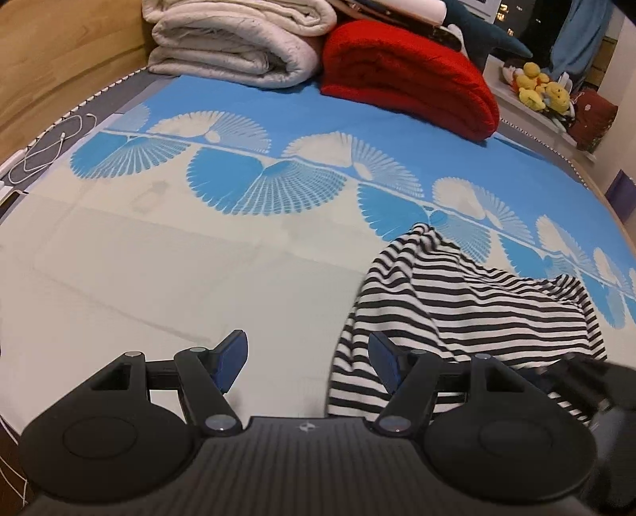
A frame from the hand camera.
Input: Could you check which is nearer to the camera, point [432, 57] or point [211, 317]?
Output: Point [211, 317].
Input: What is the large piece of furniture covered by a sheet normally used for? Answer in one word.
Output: Sleeping
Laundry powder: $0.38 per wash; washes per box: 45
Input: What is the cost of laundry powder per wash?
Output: $0.38 per wash
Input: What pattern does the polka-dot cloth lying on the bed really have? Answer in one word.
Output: Stripes
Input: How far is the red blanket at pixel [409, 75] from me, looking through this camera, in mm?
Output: 656 millimeters.
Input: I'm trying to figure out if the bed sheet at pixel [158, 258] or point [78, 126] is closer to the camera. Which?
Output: The bed sheet at pixel [158, 258].
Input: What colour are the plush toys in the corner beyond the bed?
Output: The plush toys are mostly yellow.
